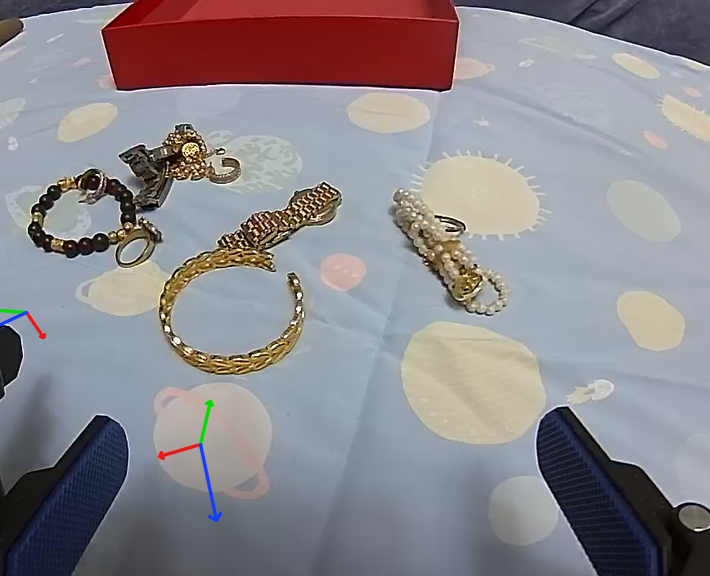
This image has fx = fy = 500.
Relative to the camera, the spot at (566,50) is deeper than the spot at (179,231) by 142 millimeters.
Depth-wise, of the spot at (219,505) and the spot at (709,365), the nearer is the spot at (219,505).
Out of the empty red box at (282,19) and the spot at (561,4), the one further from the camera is the spot at (561,4).
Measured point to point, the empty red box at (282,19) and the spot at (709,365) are 298 millimeters apart.
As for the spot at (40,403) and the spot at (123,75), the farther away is the spot at (123,75).
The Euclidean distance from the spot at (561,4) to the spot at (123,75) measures 760 millimeters.
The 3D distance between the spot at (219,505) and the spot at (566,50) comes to 413 millimeters.
